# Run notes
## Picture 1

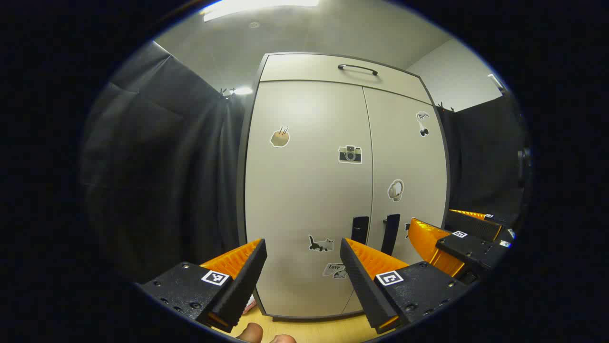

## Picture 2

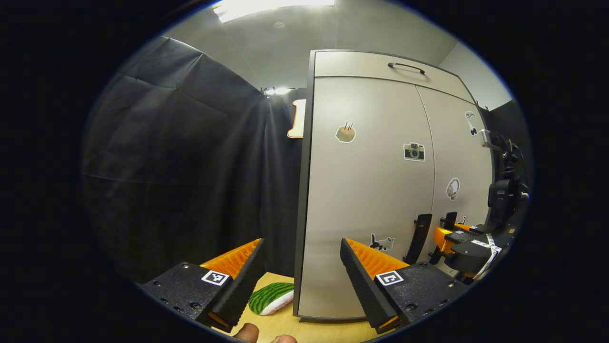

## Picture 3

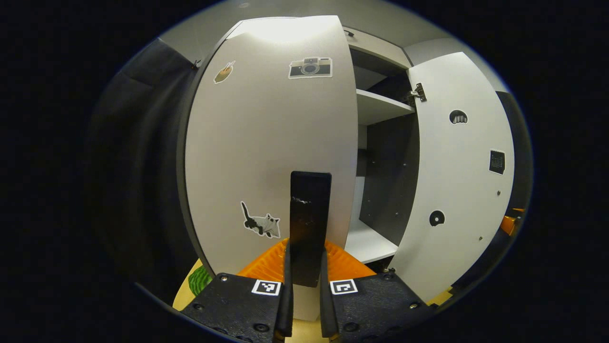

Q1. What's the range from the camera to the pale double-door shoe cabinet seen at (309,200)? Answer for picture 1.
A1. 268 millimetres

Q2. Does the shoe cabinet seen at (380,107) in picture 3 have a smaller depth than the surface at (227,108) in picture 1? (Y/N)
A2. Y

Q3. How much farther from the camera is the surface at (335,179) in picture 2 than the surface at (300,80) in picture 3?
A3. 127 millimetres

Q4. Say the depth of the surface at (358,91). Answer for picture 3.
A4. 254 millimetres

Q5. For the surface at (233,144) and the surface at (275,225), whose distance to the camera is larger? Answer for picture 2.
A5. The surface at (275,225)

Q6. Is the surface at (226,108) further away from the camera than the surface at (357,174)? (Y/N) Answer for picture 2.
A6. Y

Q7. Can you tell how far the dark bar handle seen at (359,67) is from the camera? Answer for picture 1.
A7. 296 millimetres

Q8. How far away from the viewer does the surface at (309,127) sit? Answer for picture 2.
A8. 277 millimetres

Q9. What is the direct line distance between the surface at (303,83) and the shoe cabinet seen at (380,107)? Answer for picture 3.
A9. 269 millimetres

